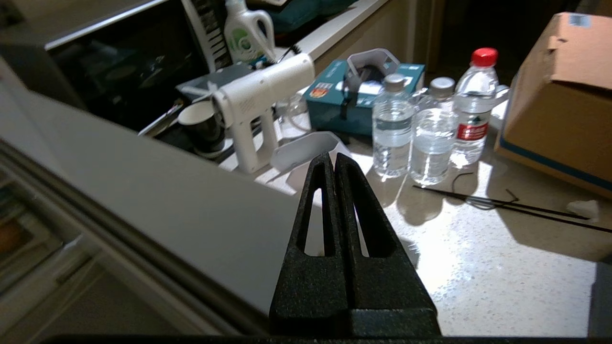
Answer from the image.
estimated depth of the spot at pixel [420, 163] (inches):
21.3
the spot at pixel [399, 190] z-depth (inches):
22.2
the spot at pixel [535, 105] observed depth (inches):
17.0
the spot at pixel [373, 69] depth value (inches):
28.8
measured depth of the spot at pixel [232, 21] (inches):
37.2
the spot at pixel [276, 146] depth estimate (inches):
26.8
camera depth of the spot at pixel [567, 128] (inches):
16.8
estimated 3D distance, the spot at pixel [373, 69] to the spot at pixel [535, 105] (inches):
14.7
